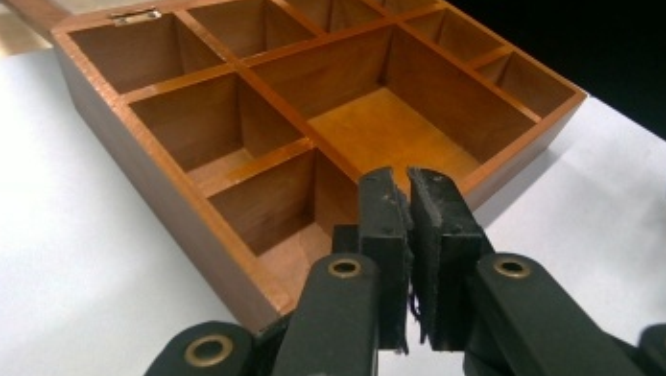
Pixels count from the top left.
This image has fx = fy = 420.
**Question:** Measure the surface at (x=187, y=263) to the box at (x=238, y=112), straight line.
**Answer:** 88 mm

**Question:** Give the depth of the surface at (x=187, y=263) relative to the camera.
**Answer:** 202 mm

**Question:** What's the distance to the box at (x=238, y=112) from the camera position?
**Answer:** 237 mm

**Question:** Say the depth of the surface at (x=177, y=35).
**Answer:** 255 mm

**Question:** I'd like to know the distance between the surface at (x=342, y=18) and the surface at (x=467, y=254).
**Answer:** 284 mm

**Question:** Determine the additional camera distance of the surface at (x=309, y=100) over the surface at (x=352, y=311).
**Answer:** 215 mm

